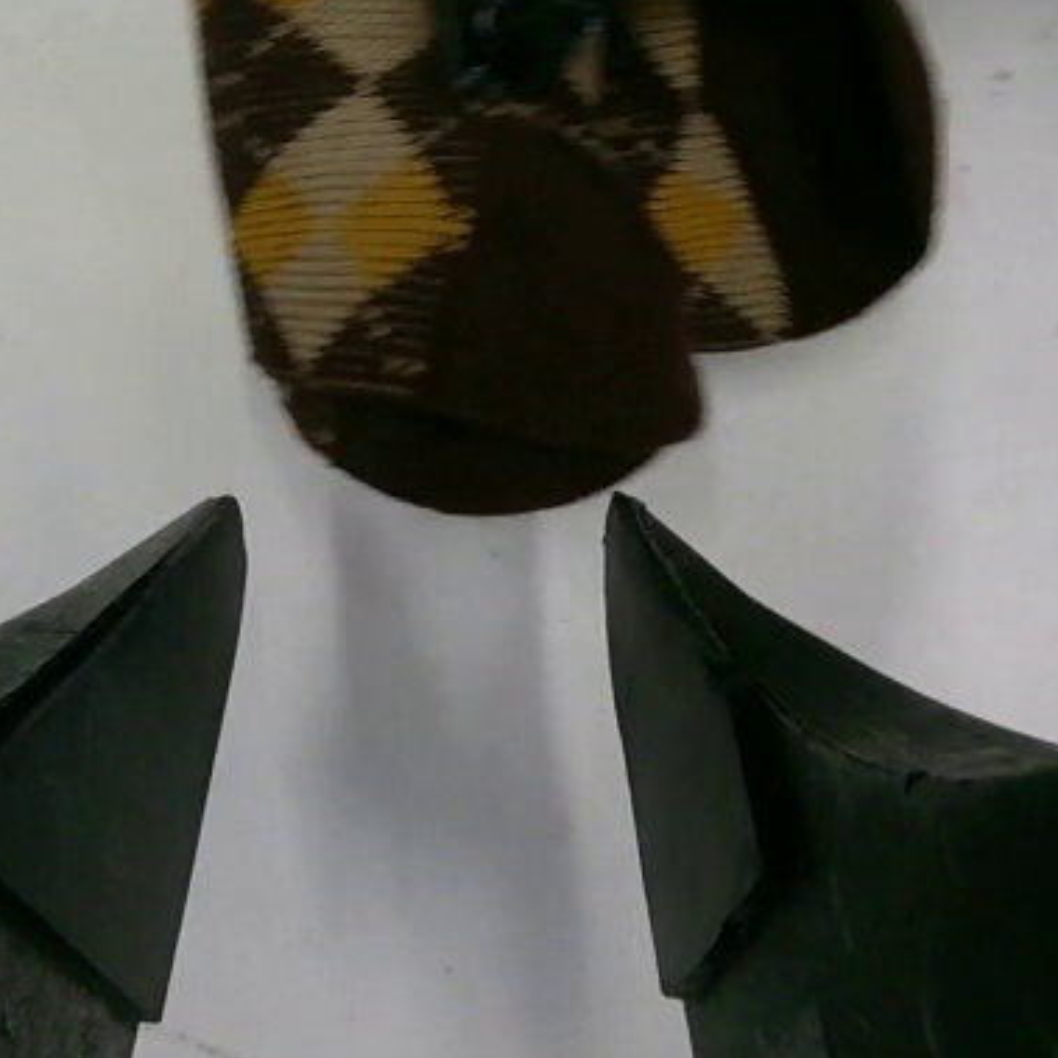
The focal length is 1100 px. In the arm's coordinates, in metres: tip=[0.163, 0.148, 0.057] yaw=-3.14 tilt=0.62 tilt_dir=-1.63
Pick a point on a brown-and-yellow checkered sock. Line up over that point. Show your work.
Brown-and-yellow checkered sock: at (464, 291)
Spot straight below the gripper: (419, 517)
Gap right in the image: about 0.006 m
Gap up in the image: about 0.032 m
Image right, in the arm's axes = (cos(yaw), sin(yaw)) = (cos(-3.14), sin(-3.14)) = (-1.000, -0.002)
Image up, in the arm's axes = (-sin(yaw), cos(yaw)) = (0.002, -1.000)
Move = gap right * image right + gap up * image up = 0.006 * (-1.000, -0.002) + 0.032 * (0.002, -1.000) = (-0.006, -0.032) m
Goal = tip + move = (0.163, 0.148) + (-0.006, -0.032) = (0.157, 0.116) m
Distance to move = sqrt((-0.006)^2 + (-0.032)^2) = 0.033 m
Lined up before the move (within 0.02 m)? 0.033 >= 0.02, so no
